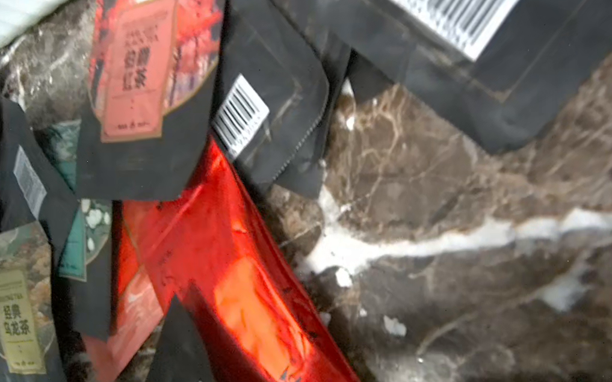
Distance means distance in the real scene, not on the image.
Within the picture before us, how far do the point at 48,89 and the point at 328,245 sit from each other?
0.18 metres

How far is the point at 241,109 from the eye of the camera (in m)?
0.13

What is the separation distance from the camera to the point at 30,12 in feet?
0.67

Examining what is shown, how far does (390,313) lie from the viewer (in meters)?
0.11

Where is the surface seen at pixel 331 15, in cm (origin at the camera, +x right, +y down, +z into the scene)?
(0.8, -4.6, 11.8)

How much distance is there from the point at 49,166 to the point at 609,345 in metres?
0.21

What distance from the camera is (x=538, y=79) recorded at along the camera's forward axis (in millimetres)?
92

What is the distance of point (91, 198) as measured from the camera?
0.535 feet

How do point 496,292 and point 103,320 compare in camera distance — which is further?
point 103,320

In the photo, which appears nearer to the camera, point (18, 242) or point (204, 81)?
point (204, 81)

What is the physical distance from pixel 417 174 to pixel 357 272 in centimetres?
3.1

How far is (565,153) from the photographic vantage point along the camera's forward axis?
90mm

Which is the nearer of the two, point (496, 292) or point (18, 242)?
point (496, 292)

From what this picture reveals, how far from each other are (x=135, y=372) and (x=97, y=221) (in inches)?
2.34

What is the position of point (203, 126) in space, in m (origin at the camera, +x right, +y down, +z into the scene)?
(-0.032, -0.019, 0.132)

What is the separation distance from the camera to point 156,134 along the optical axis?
14.4 centimetres

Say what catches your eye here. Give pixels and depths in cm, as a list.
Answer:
- red tea bag [268,344]: 11.2 cm

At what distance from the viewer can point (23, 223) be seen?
20.2 cm
